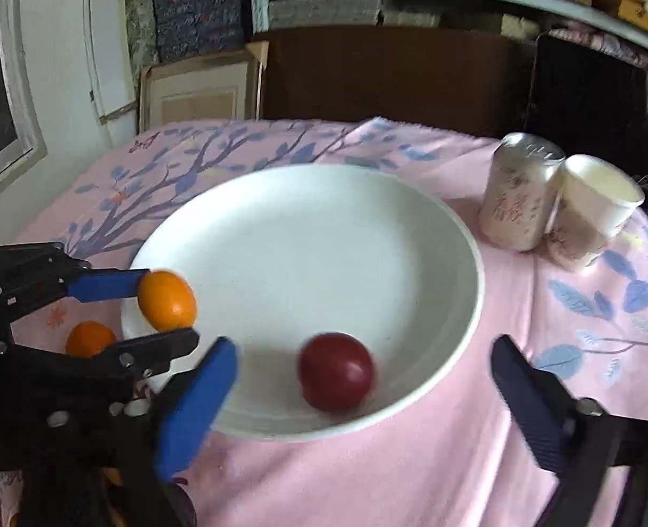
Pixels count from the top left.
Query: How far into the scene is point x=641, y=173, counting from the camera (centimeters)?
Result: Estimated at 60.1 centimeters.
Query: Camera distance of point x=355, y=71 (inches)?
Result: It's 35.3 inches away.
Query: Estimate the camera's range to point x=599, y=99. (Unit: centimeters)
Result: Depth: 56.5 centimeters.
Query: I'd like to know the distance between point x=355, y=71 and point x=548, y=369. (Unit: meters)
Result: Close to 0.992 meters.
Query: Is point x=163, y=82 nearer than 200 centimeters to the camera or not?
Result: yes
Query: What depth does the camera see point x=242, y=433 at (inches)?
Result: It's about 5.2 inches away.
